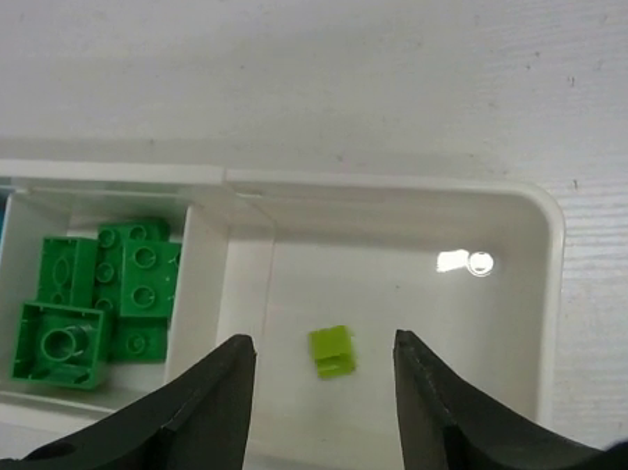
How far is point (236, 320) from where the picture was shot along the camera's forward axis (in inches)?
9.59

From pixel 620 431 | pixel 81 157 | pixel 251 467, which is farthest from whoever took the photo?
pixel 81 157

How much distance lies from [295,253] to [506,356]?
0.098 m

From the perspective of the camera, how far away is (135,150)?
0.915 feet

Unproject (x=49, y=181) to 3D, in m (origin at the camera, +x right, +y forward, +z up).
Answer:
(-0.102, 0.218, 0.020)

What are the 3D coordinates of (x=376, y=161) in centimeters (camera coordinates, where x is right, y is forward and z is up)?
(2.8, 24.4, 3.2)

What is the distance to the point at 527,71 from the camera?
0.769ft

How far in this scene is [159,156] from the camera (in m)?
0.275

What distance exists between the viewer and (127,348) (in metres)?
0.237

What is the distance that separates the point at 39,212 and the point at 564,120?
0.231 metres

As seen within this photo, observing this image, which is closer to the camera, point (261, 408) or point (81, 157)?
point (261, 408)

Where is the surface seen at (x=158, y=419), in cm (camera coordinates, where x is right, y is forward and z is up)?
(-2.5, 8.8, -3.0)

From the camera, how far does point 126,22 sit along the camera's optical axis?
0.968 ft

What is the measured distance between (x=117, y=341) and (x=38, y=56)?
16.8 centimetres

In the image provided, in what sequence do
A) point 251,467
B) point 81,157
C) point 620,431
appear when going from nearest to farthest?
point 620,431
point 251,467
point 81,157

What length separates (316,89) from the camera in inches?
10.19

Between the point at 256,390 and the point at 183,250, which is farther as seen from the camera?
the point at 256,390

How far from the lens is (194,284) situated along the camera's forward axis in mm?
222

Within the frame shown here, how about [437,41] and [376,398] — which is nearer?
[376,398]

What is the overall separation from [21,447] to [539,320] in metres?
0.246

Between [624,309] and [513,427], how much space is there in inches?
6.14

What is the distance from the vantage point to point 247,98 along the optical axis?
0.878 ft

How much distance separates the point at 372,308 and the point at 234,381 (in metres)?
0.114
